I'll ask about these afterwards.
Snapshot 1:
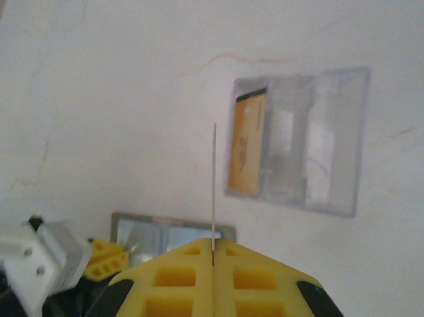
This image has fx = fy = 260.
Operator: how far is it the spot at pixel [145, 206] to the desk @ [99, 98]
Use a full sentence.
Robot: A string stretched from the spot at pixel [145, 206] to the desk @ [99, 98] would measure 15.7 cm.
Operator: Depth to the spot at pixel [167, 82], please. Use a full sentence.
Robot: The photo places the spot at pixel [167, 82] at a depth of 30.5 cm.
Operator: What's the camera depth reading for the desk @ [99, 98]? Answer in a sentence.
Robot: The camera's distance to the desk @ [99, 98] comes out to 34.4 cm.
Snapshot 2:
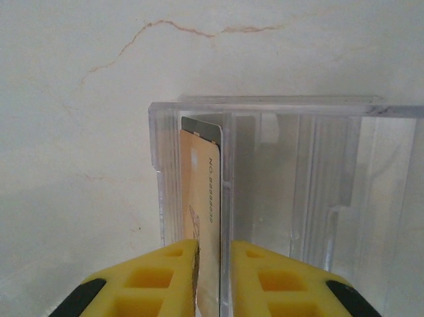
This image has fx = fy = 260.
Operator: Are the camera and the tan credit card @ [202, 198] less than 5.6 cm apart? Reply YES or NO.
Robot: NO
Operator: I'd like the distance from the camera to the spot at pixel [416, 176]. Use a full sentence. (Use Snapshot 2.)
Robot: The spot at pixel [416, 176] has a depth from the camera of 10.1 cm.
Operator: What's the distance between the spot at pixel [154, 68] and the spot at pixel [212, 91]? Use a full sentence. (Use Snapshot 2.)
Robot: The distance from the spot at pixel [154, 68] to the spot at pixel [212, 91] is 3.8 cm.
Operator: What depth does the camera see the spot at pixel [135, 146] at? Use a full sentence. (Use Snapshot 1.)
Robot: The spot at pixel [135, 146] appears at a camera distance of 31.9 cm.
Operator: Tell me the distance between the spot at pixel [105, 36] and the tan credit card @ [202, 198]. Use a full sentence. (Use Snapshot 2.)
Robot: In the real scene, the spot at pixel [105, 36] and the tan credit card @ [202, 198] are separated by 11.4 cm, point to point.
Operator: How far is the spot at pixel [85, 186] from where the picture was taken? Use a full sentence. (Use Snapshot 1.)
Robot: The photo places the spot at pixel [85, 186] at a depth of 34.9 cm.
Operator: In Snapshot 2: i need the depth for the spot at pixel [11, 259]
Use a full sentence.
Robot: Relative to the camera, the spot at pixel [11, 259] sits at a depth of 26.4 cm.
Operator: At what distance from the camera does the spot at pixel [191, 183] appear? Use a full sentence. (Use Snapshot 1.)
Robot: The distance between the lens and the spot at pixel [191, 183] is 28.9 cm.
